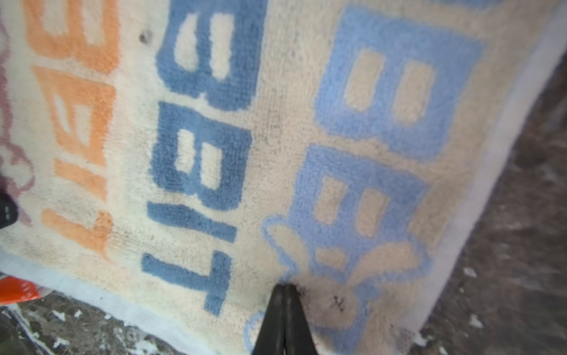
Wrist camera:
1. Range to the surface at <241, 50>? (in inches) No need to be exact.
3
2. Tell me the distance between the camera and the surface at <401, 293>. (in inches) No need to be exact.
3
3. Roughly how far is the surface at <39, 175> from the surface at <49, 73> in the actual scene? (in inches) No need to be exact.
2
